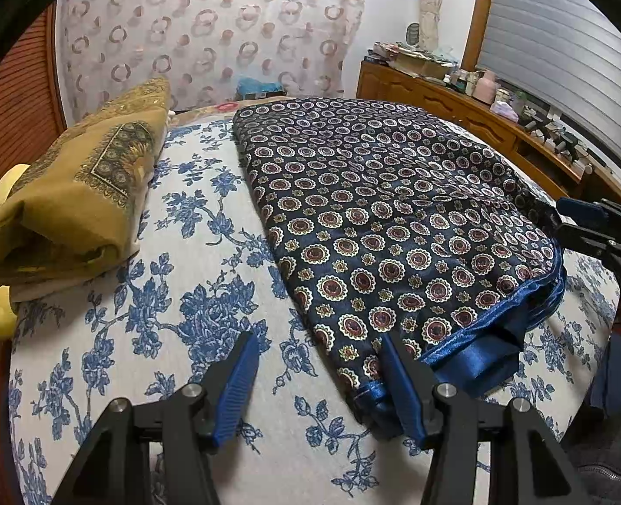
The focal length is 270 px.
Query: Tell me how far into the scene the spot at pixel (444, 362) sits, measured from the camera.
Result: 11.6 cm
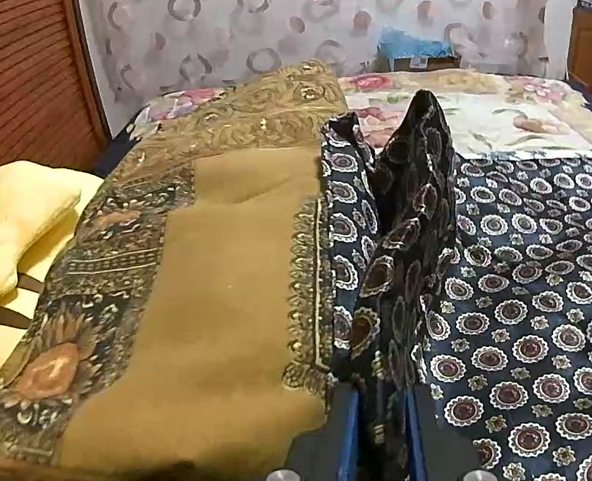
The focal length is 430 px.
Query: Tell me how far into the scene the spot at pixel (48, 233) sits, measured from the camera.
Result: 45.5 cm
